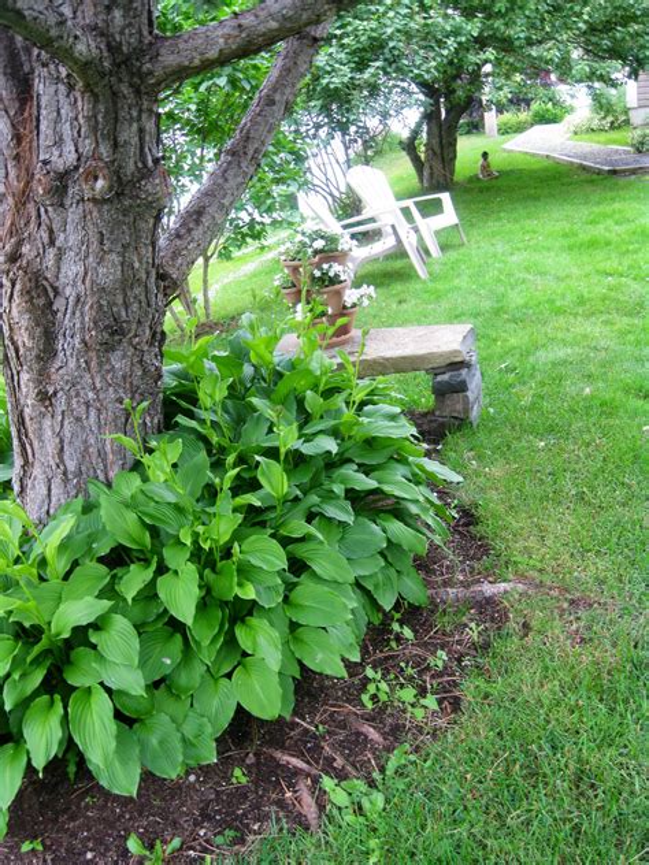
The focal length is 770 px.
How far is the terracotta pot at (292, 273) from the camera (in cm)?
487.1
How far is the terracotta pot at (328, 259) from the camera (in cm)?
486.3
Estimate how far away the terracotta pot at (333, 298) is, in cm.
459.4
